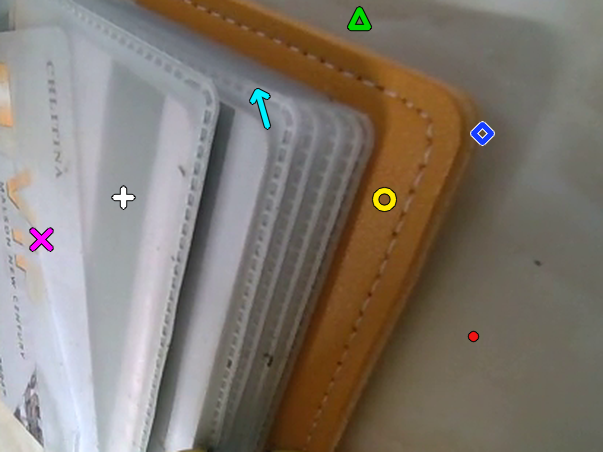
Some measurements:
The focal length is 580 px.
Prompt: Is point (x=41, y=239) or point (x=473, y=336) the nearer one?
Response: point (x=473, y=336)

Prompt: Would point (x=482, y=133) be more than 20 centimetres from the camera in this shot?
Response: No

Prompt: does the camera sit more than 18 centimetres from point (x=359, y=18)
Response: No

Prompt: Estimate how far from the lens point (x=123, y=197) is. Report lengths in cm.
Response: 7.9

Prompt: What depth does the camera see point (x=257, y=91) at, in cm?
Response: 6.5

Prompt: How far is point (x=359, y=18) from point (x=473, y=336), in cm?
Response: 4.3

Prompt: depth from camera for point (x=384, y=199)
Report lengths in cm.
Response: 7.0

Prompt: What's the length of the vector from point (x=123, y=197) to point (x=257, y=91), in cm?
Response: 2.7

